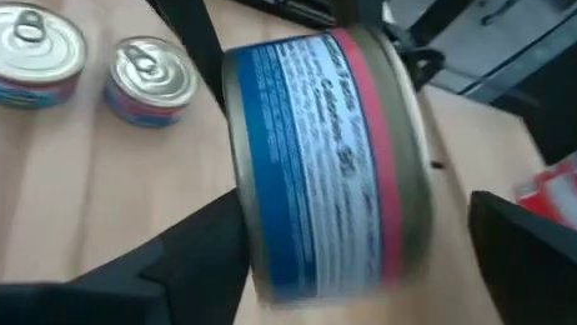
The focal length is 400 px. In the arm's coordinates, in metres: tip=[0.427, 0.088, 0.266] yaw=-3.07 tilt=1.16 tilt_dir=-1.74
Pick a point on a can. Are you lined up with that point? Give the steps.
Can: pixel (327, 134)
Spot straight below the gripper: (366, 201)
Offset right in the picture ≈ -0.021 m
Offset up in the picture ≈ 0.002 m
Picture right, in the arm's axes = (cos(yaw), sin(yaw)) = (cos(-3.07), sin(-3.07)) = (-0.997, -0.072)
Picture up, in the arm's axes = (-sin(yaw), cos(yaw)) = (0.072, -0.997)
Move = offset right · picture right + offset up · picture up = -0.021 · (-0.997, -0.072) + 0.002 · (0.072, -0.997) = (0.021, 0.000) m
Target = tip + move = (0.427, 0.088) + (0.021, 0.000) = (0.448, 0.088) m
Distance to move = √(0.021² + 0.000²) = 0.021 m
Lined up (within 0.02 m)? 0.021 ≥ 0.02, so no
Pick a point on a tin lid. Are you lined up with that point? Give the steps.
Tin lid: pixel (152, 69)
Spot straight below the gripper: (366, 201)
Offset right in the picture ≈ -0.084 m
Offset up in the picture ≈ 0.247 m
Picture right, in the arm's axes = (cos(yaw), sin(yaw)) = (cos(-3.07), sin(-3.07)) = (-0.997, -0.072)
Picture up, in the arm's axes = (-sin(yaw), cos(yaw)) = (0.072, -0.997)
Move = offset right · picture right + offset up · picture up = -0.084 · (-0.997, -0.072) + 0.247 · (0.072, -0.997) = (0.102, -0.240) m
Target = tip + move = (0.427, 0.088) + (0.102, -0.240) = (0.529, -0.152) m
Distance to move = √(0.102² + (-0.240)²) = 0.261 m
Lined up (within 0.02 m)? 0.261 ≥ 0.02, so no
